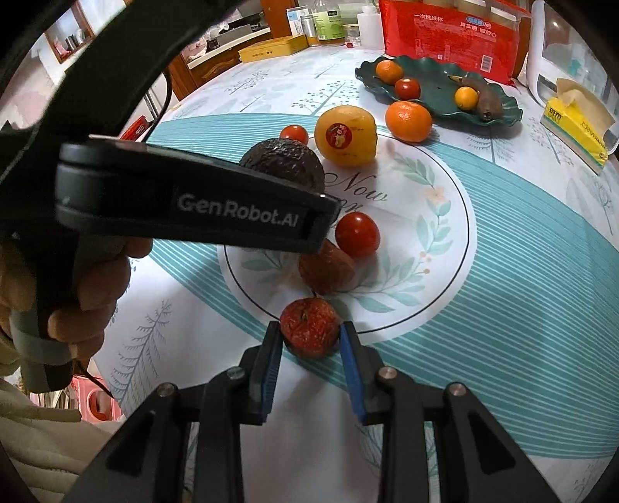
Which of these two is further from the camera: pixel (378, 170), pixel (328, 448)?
pixel (378, 170)

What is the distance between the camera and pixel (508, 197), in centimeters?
14.5

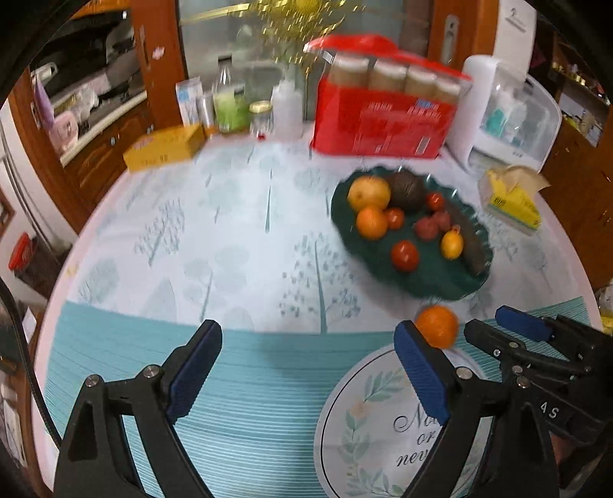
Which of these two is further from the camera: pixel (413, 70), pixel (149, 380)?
pixel (413, 70)

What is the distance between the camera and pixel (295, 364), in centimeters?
20.7

